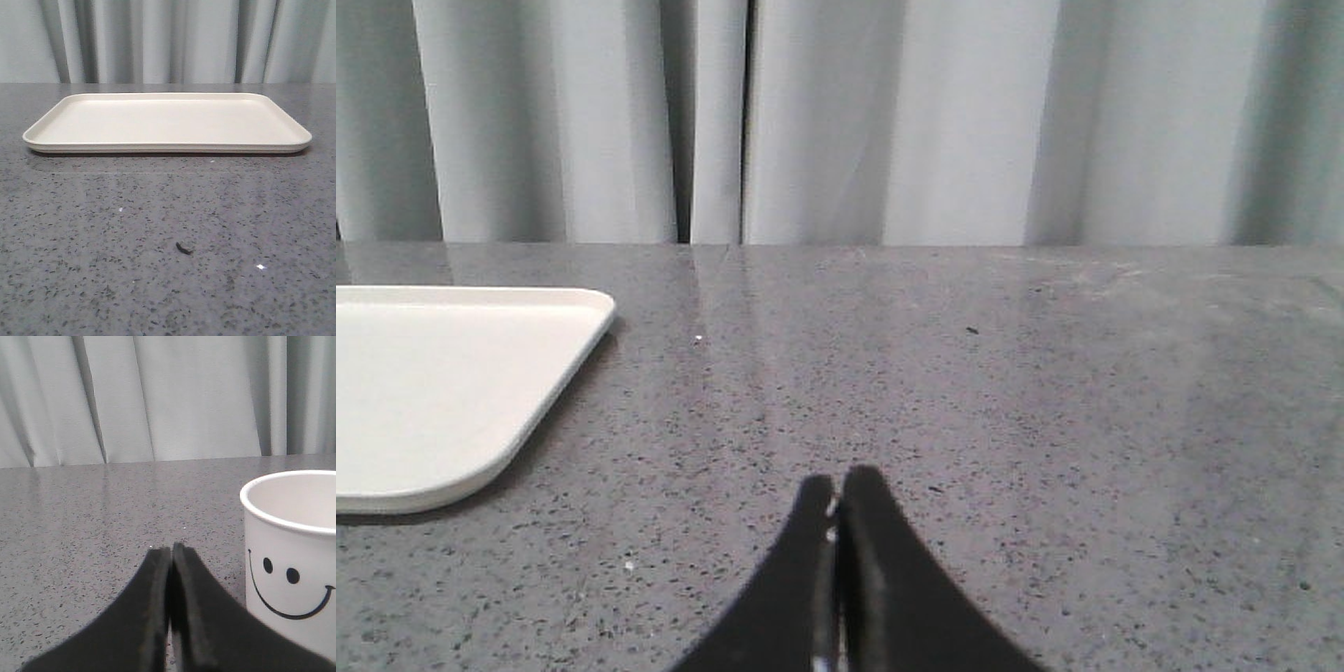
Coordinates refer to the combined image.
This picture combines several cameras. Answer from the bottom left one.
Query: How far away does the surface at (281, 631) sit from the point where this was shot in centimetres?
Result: 19.4 centimetres
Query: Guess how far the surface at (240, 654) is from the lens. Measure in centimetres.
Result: 6.2 centimetres
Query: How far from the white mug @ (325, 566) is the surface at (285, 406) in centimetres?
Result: 46.8 centimetres
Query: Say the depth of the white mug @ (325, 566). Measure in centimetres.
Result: 16.5 centimetres
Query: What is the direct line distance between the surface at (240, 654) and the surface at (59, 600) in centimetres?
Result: 22.7 centimetres
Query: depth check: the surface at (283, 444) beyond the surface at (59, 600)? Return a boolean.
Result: true
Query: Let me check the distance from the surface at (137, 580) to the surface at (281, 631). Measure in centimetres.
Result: 13.1 centimetres
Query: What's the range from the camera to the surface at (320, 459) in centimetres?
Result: 55.7 centimetres
